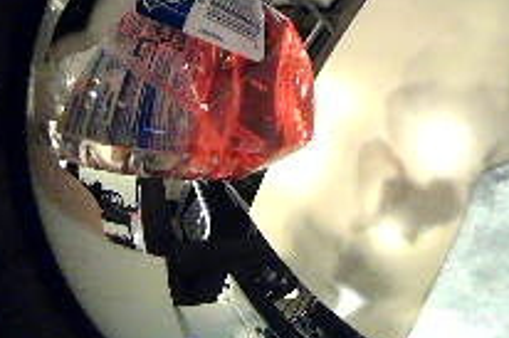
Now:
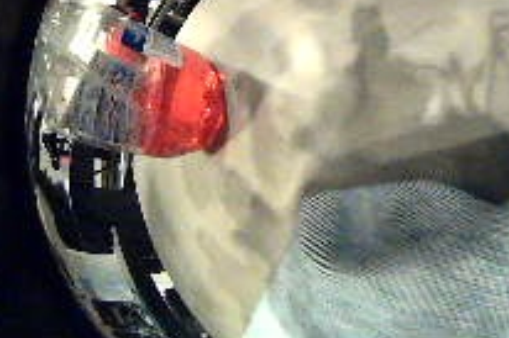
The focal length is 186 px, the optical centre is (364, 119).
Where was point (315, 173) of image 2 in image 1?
[473, 179]
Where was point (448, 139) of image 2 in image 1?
out of view
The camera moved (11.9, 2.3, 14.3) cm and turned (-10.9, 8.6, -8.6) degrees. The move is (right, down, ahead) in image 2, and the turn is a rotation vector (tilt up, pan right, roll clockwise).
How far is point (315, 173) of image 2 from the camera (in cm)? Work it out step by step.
Same point in image 1: (473, 179)
Lens distortion: too large to triangulate
Depth by eye ≈ 9.2 cm
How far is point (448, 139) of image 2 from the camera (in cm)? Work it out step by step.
Same point in image 1: out of view, so can't triangulate
Depth by eye ≈ 8.1 cm
